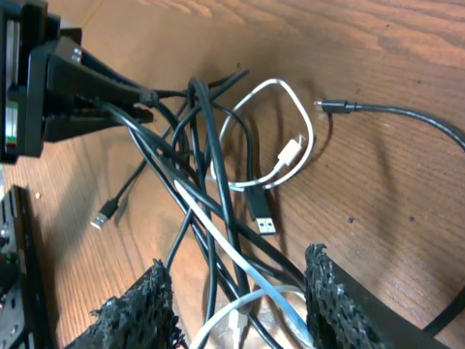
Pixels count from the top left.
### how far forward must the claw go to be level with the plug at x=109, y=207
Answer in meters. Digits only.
0.213

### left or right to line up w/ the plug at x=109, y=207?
left

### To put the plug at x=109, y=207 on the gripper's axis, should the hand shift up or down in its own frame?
down

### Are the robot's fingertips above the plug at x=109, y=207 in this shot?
no

